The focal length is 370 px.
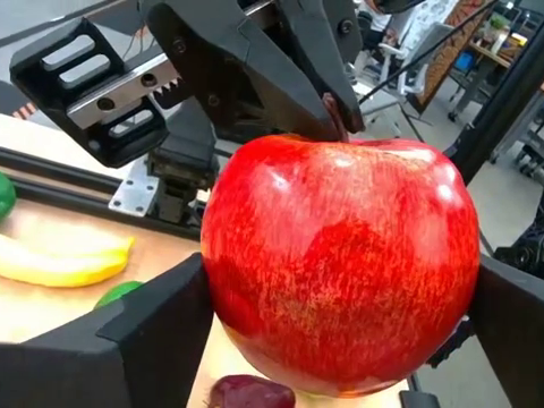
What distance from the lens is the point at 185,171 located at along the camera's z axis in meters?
0.489

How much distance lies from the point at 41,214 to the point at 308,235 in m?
0.529

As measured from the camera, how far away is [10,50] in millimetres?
2526

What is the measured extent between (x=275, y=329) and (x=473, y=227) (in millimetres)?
52

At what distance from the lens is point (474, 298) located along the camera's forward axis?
91mm

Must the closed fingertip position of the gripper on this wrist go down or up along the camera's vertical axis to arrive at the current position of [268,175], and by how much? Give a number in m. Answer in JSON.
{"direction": "up", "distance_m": 0.027}

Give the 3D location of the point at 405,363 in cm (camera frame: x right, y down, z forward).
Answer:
(3.1, 3.7, 8.2)

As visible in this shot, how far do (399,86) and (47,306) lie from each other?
3.482 metres

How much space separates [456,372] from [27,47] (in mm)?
1906

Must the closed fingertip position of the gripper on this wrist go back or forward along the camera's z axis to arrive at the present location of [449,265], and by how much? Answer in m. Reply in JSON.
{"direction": "back", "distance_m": 0.030}

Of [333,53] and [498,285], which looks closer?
[498,285]

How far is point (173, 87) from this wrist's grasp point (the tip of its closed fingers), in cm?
10.7

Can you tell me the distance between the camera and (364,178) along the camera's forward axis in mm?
80

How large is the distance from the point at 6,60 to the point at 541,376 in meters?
3.032

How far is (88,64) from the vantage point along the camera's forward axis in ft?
0.509

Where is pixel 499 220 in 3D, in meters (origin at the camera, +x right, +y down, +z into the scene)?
(1.884, 0.135, 2.873)

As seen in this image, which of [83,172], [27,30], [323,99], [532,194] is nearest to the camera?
[323,99]

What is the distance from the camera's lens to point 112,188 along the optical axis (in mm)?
566

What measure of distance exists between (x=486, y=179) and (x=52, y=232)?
3901 mm

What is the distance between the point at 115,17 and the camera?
350.0 cm

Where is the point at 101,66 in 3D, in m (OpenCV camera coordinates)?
(-0.069, -0.056, 0.155)

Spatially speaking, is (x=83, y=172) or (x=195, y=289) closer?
(x=195, y=289)

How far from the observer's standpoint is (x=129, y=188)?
0.563 metres

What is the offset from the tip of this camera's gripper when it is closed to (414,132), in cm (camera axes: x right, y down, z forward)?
(152.4, -79.9, 374.7)

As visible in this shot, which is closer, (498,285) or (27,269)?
(498,285)

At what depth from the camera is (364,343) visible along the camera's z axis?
7.8 cm

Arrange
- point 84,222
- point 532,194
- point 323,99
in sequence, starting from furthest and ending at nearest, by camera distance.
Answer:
1. point 532,194
2. point 84,222
3. point 323,99
